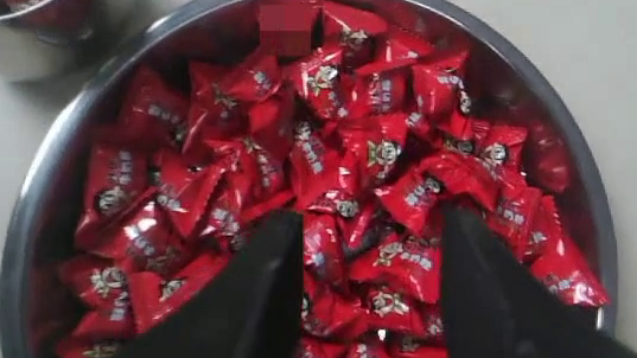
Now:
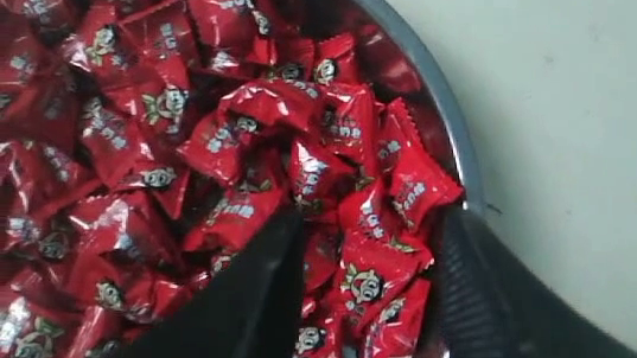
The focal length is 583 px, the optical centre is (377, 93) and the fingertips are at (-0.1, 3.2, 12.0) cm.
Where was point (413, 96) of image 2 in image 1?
[563, 199]
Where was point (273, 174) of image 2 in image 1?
[440, 234]
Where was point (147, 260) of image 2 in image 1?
[327, 280]
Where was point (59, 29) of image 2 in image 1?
[292, 56]
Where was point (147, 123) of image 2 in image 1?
[365, 165]
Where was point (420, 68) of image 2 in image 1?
[585, 180]
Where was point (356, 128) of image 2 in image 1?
[519, 215]
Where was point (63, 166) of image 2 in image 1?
[268, 174]
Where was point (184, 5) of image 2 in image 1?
[409, 70]
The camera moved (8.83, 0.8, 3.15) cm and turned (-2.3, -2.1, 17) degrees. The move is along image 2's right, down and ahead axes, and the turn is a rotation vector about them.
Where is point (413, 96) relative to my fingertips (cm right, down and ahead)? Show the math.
Same point in image 1: (563, 199)
Lens distortion: small
Corrected for the turn = (563, 199) rotated by (2.3, 2.1, -17) degrees = (605, 114)
Shift in x = 605 − 413 = 192 px
Pixels from centre = 605 − 377 = 228 px
Depth = (focal length × move right − pixels from centre × move ahead) ÷ shift = (583 × 8.83 − 228 × 3.15) ÷ 192 = (5147.89 − 718.2) ÷ 192 = 4429.69 ÷ 192 = 23.1 cm
Right of the camera = (x − centre x) × depth ÷ focal length = (413 − 377) × 23.1 ÷ 583 = 1.4 cm
Down from the camera = (y − centre y) × depth ÷ focal length = (96 − 93) × 23.1 ÷ 583 = 0.1 cm
From the fingertips = (right, down, depth) − fingertips = (1.4, 0.1, 23.1) − (-0.1, 3.2, 12.0) = (1.5, -3.1, 11.1) cm
If I closed now, would that point be between the fingertips? no
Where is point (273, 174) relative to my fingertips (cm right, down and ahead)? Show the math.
Same point in image 1: (440, 234)
Lens distortion: small
Corrected for the turn = (440, 234) rotated by (2.3, 2.1, -17) degrees = (496, 183)
Shift in x = 496 − 273 = 223 px
Pixels from centre = 496 − 377 = 119 px
Depth = (focal length × move right − pixels from centre × move ahead) ÷ shift = (583 × 8.83 − 119 × 3.15) ÷ 223 = (5147.89 − 374.85) ÷ 223 = 4773.04 ÷ 223 = 21.4 cm
Right of the camera = (x − centre x) × depth ÷ focal length = (273 − 377) × 21.4 ÷ 583 = -3.8 cm
Down from the camera = (y − centre y) × depth ÷ focal length = (174 − 93) × 21.4 ÷ 583 = 3.0 cm
From the fingertips = (right, down, depth) − fingertips = (-3.8, 3.0, 21.4) − (-0.1, 3.2, 12.0) = (-3.7, -0.2, 9.4) cm
If I closed now, would that point be between the fingertips? no
